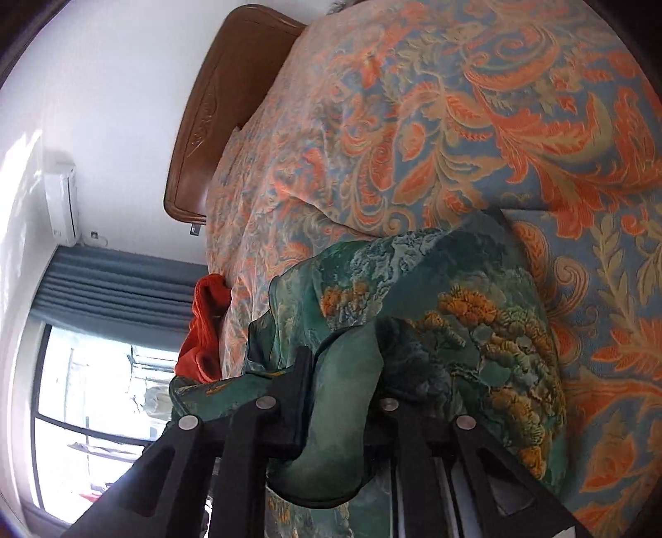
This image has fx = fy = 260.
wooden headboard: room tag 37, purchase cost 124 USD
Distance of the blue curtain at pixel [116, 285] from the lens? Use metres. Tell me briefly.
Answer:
It's about 1.844 m away.
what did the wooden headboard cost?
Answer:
The wooden headboard cost 124 USD.
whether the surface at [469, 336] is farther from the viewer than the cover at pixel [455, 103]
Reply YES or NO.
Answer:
NO
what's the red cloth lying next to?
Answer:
The red cloth is next to the green floral fabric, at the edge of the bed.
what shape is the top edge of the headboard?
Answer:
Gently curved
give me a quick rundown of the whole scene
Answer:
A gripper is holding a folded piece of green floral fabric over a bed with an orange and blue-grey patterned bedspread. A wooden headboard stands against a pale wall, and a red cloth lies near the edge of the bed. The view is tilted, with a bright window, a blue-grey window covering and a white wall-mounted unit on the left.
